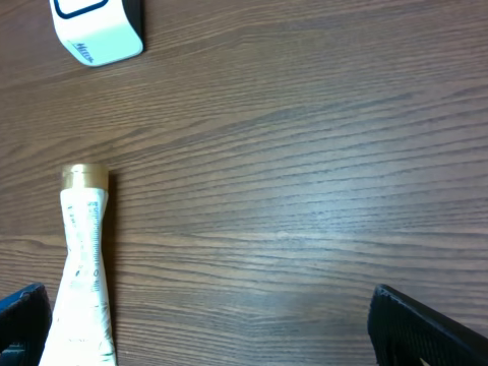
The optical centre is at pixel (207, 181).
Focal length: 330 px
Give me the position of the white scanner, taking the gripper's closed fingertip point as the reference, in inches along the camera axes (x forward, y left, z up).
(10.2, 4.6, 7.9)
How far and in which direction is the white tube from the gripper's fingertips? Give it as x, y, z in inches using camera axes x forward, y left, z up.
(8.4, 4.7, -4.6)
